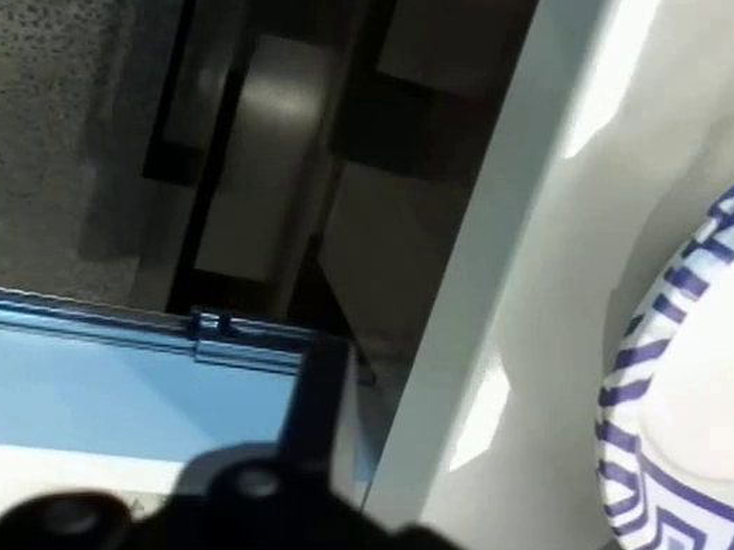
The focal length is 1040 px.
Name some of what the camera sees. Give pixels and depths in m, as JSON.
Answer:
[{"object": "patterned bowl", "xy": [730, 375], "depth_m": 0.310}]

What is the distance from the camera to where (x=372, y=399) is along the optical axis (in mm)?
402

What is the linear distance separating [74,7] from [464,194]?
0.804 m

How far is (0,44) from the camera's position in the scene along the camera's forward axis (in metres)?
1.040

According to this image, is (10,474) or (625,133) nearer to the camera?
(625,133)

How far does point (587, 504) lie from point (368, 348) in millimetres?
111

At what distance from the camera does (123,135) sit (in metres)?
1.102

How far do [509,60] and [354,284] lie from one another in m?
0.137

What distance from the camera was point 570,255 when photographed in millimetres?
288

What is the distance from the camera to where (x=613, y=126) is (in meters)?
0.274

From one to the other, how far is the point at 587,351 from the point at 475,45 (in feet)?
0.375

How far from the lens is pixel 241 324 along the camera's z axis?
0.448 metres

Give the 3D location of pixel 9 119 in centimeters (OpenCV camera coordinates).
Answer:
(-35.8, -15.8, 107.1)

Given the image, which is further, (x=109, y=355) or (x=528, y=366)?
(x=109, y=355)

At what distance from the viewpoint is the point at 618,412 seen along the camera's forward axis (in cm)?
26.1

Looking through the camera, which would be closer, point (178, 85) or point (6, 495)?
point (6, 495)

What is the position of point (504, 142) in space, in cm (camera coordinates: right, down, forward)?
(4.0, -3.9, 29.9)

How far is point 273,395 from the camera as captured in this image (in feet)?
1.376
